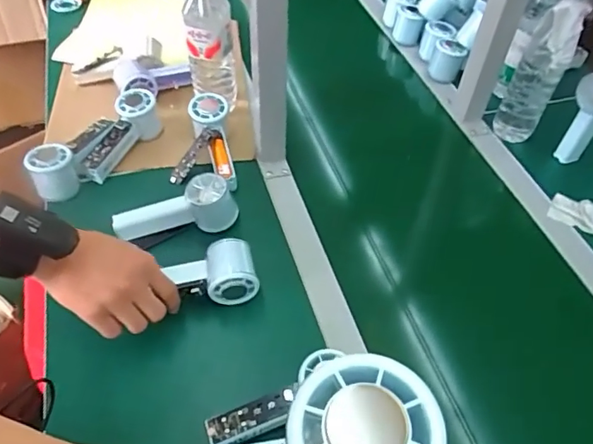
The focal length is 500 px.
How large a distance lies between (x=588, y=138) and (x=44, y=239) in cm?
74.4

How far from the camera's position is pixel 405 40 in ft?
3.13

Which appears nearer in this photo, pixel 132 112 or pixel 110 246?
pixel 110 246

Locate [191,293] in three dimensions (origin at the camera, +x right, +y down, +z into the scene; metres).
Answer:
(-0.119, 0.081, 0.567)

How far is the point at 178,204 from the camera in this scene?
0.62 m

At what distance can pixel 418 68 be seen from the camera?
0.93 metres

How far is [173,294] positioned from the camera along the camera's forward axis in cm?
55.0

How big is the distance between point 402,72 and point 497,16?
294 millimetres

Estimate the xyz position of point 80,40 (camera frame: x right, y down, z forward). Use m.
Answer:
(-0.445, -0.374, 1.039)

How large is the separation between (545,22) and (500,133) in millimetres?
187

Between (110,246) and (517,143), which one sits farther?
(517,143)

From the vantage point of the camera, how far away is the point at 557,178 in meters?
0.79

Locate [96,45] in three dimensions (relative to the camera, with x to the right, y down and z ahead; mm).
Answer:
(-413, -364, 1040)

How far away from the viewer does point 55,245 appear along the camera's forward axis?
0.44m

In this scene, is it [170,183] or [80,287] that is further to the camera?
[170,183]

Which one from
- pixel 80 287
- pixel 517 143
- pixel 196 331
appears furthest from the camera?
pixel 517 143

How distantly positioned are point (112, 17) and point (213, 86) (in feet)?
1.44

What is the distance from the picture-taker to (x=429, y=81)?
90.9 cm

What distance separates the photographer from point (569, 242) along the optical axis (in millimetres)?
682

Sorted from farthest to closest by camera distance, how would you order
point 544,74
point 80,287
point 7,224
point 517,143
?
point 517,143
point 544,74
point 80,287
point 7,224

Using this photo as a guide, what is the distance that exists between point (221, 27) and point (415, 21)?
16.46 inches

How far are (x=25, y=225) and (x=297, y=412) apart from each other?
33.4 cm

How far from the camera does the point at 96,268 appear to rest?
0.49 metres
